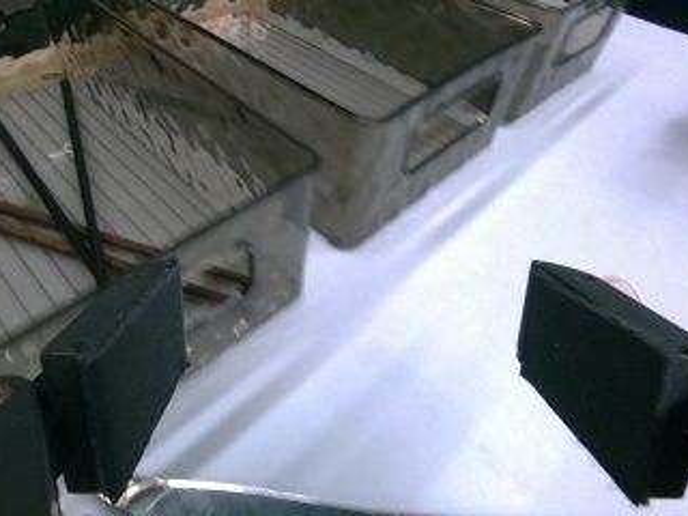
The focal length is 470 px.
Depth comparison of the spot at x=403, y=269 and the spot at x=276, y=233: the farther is the spot at x=403, y=269.
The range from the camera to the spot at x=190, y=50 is 23.0 centimeters.
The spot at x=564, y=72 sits 35.4 centimeters from the camera.
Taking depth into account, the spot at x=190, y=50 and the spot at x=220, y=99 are 6.3 centimeters apart.
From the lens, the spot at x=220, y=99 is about 18.9 centimeters away.
